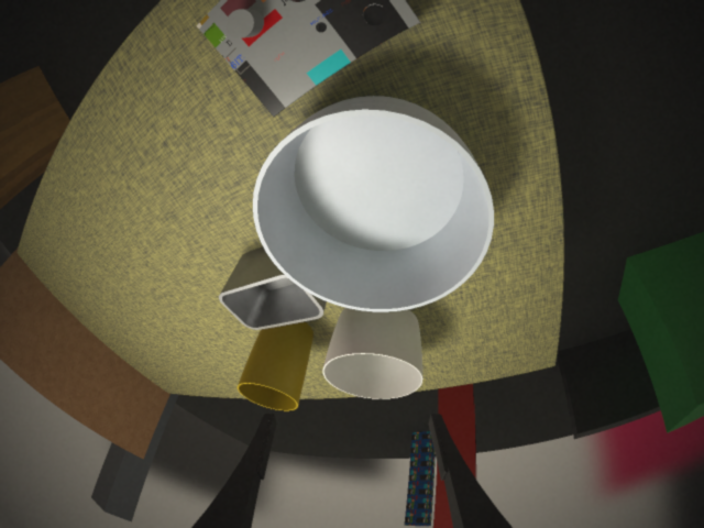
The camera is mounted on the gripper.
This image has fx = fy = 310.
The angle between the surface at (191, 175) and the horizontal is 0 degrees.
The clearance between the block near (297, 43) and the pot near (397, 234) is 0.02 metres.
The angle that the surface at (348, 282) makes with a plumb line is 2 degrees.
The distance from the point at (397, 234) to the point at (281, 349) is 0.28 metres.
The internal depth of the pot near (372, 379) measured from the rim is 0.10 metres.
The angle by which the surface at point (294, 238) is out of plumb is 5 degrees.
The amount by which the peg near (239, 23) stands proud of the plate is 0.02 metres.
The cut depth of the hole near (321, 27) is 0.01 metres.
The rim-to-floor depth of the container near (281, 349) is 0.15 metres.
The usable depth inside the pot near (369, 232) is 0.10 metres.
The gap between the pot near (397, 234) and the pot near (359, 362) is 0.09 metres.
